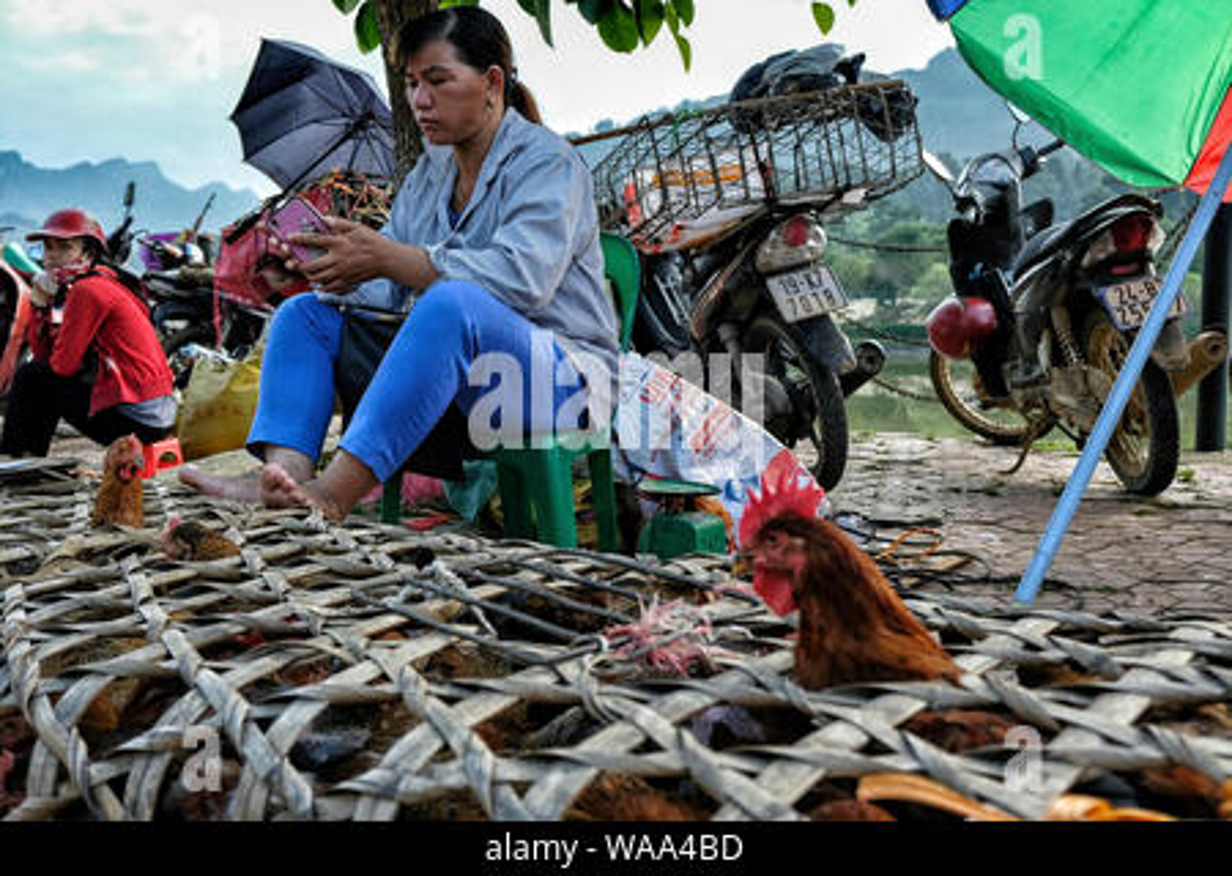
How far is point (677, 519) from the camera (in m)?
2.006
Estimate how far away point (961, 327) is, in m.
3.788
